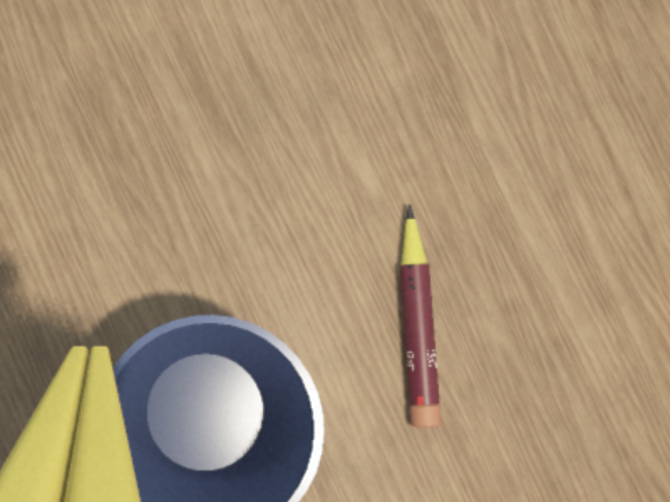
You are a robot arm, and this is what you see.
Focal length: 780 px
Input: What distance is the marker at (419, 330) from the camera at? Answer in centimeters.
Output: About 37.6 centimeters
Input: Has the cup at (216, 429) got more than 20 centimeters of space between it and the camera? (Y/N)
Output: Y
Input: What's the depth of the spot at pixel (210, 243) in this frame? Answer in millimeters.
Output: About 376 millimeters
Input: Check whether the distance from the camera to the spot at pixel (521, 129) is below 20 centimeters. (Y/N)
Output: N
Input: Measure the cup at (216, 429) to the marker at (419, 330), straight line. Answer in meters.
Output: About 0.106 meters
